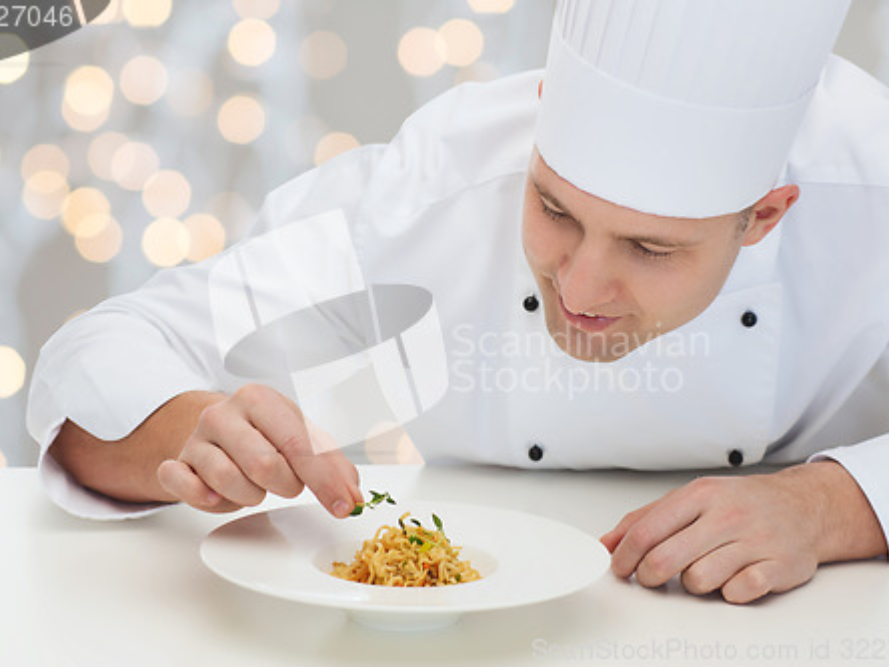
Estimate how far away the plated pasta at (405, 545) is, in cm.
148.0
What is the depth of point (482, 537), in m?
1.474
